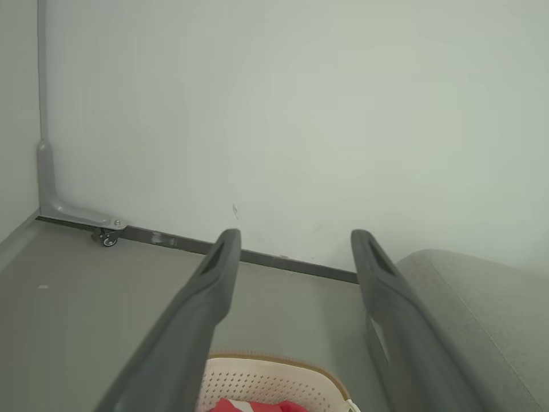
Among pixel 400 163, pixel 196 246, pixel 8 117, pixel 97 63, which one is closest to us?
pixel 8 117

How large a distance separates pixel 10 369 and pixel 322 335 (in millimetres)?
660

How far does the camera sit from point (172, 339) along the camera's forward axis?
64 millimetres

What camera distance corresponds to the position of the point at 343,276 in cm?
97.1

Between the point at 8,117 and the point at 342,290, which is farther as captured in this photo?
the point at 342,290

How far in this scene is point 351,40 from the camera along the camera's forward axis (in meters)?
0.636

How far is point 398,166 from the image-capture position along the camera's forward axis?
2.565 ft

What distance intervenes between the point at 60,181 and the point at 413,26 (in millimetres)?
963

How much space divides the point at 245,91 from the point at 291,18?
7.52 inches

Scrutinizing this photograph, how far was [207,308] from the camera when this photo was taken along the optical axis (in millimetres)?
78

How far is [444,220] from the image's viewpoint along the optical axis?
874 millimetres

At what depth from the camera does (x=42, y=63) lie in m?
0.632

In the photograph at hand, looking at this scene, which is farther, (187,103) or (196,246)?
(196,246)

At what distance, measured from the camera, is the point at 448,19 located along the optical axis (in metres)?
0.608

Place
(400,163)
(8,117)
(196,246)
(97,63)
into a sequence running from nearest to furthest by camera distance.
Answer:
(8,117) → (97,63) → (400,163) → (196,246)

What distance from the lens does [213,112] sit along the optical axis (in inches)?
27.76

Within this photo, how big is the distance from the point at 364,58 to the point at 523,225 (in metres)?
0.845

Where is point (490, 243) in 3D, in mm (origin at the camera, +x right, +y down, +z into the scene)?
(802, 137, 929)

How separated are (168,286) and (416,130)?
2.601ft

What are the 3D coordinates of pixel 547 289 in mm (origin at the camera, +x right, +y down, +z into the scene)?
(661, 201, 575)

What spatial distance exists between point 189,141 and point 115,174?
222 millimetres

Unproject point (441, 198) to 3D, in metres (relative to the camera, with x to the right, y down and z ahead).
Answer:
(0.537, -0.024, 0.834)

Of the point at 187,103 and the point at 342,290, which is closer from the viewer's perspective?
the point at 187,103
